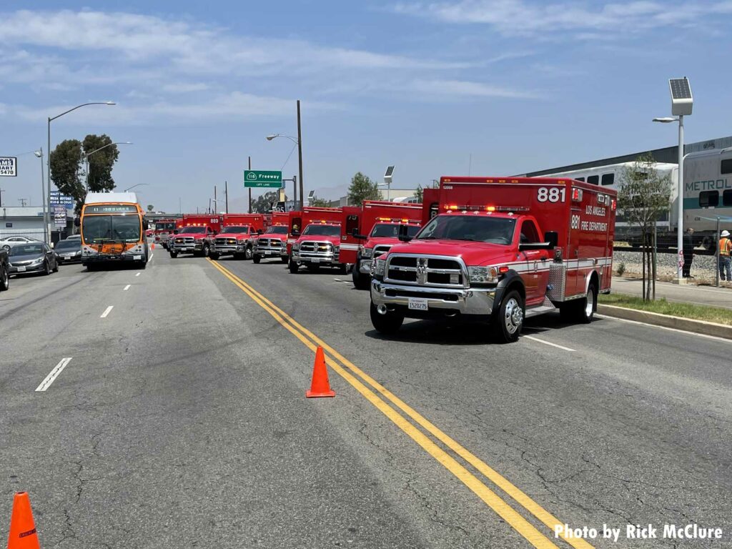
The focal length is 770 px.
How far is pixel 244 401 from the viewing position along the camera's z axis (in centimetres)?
794

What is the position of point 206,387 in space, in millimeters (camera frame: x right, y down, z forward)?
(-1792, 1268, 8703)

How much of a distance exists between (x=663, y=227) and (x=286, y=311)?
29.7 meters

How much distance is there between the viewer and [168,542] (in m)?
4.42

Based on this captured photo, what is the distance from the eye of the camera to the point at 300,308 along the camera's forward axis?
56.4ft

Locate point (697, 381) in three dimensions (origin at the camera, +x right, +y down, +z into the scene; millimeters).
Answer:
(4027, 1299, 9391)

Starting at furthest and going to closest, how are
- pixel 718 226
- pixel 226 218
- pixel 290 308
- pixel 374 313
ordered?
pixel 226 218 > pixel 718 226 > pixel 290 308 > pixel 374 313

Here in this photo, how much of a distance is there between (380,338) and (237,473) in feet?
22.8

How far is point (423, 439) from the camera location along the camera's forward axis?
6.46m

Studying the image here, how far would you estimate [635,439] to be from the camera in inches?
261

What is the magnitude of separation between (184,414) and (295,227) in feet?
104

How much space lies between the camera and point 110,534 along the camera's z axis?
454cm

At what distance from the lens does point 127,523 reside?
15.4ft

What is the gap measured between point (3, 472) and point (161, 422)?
1643 mm

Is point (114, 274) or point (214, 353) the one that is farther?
point (114, 274)

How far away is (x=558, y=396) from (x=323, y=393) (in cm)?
252

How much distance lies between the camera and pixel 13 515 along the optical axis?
3689 millimetres

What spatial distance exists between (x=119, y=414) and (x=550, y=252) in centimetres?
879

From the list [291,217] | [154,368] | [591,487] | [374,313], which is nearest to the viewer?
[591,487]

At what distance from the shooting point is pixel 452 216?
1354 cm

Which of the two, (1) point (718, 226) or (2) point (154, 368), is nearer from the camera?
(2) point (154, 368)

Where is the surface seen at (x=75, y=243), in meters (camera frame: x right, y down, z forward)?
(-16.54, -1.77, 43.97)

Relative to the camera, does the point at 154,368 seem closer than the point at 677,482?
No
